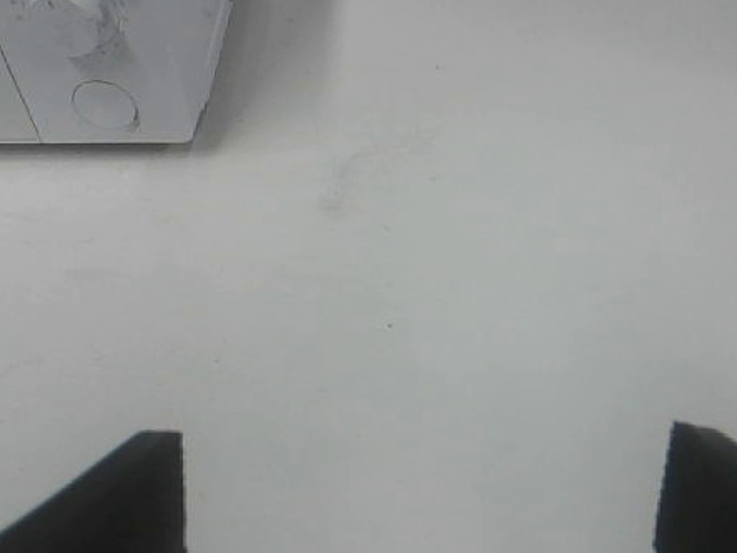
the round button at pixel (102, 104) forward distance from tips along the approach axis (mm) = 394
left/right shift for the round button at pixel (102, 104) (mm; positive means right) = -179
